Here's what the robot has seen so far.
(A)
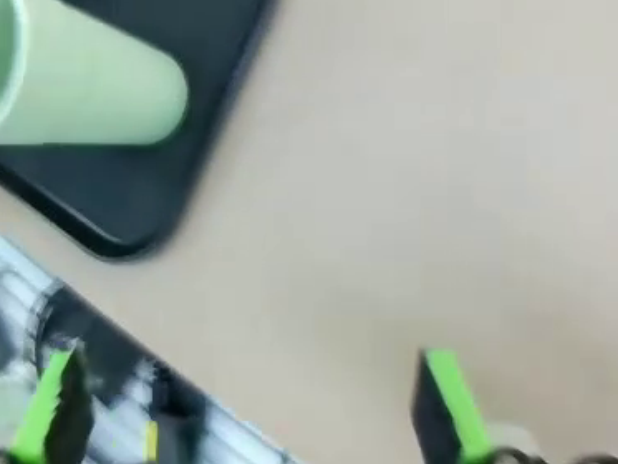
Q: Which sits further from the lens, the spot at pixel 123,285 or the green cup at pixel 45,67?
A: the spot at pixel 123,285
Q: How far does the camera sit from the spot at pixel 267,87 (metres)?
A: 0.371 meters
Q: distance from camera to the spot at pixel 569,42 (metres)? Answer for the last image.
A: 0.310 meters
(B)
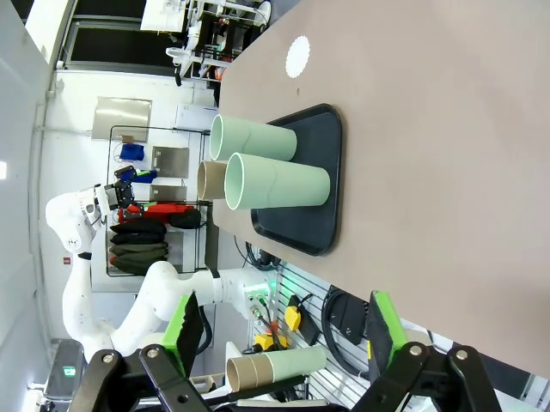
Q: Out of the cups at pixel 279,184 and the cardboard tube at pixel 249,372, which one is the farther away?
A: the cardboard tube
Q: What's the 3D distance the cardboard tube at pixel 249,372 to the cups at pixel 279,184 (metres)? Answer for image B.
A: 0.452 meters
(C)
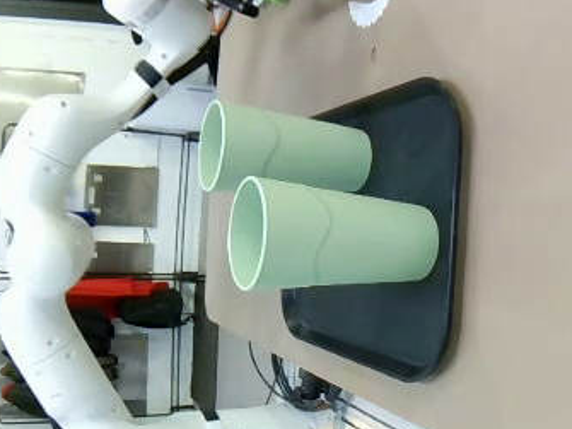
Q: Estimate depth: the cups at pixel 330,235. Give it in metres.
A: 0.457 meters
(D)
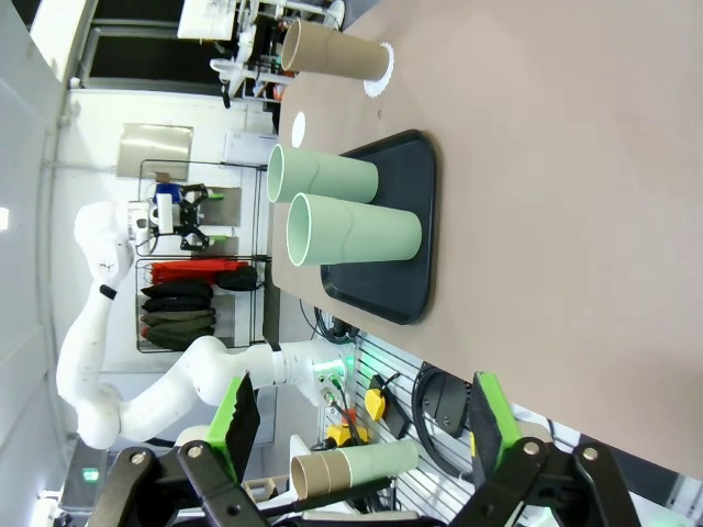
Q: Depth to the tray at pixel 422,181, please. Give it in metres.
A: 0.507 meters
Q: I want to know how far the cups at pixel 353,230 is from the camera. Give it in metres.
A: 0.457 meters
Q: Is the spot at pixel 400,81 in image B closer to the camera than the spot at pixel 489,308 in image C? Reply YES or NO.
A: YES
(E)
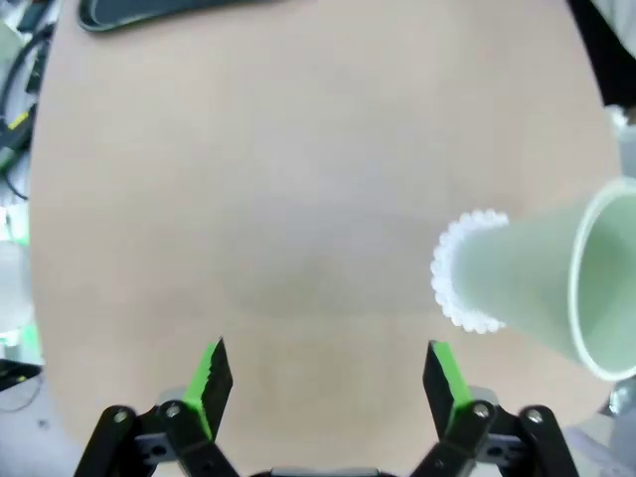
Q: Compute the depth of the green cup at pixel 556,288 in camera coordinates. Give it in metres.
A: 0.127 meters
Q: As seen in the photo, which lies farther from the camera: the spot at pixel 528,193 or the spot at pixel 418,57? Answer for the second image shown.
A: the spot at pixel 418,57
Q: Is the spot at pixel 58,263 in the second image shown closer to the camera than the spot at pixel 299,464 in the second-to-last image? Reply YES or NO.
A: NO
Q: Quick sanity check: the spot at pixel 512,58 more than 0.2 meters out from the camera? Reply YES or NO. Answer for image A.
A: YES
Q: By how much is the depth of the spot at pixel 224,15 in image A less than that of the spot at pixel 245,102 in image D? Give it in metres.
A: 3.725 meters
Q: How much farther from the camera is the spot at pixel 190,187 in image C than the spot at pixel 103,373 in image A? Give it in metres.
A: 3.833 meters
